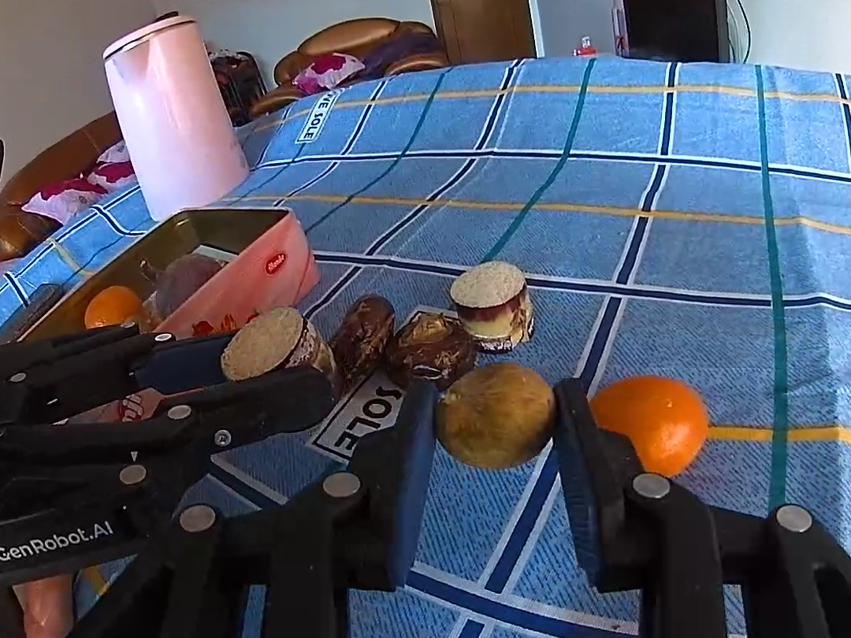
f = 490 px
> If I put my fingers on the left side of the brown round fruit seen at (495, 416), from the camera's view, are they between the brown round fruit seen at (495, 416) and the orange seen at (662, 416)?
no
> Which half of the frame is the better place to drop a tool that must not touch the pink kettle, left or right?
right
> Suppose the image is mirrored so that its left and right trade places. Is the orange seen at (662, 416) then on the right or left side?
left
> To move the view from the brown round fruit seen at (495, 416) over to the pink kettle, should the frame pan right or left?
left
> If you ran a tape measure from the lens to each object, which of the orange seen at (662, 416) or the pink kettle would give the larger reading?
the pink kettle
> With scissors working up from the picture's bottom, which of the brown round fruit seen at (495, 416) or the pink kettle do they reach first?
the brown round fruit
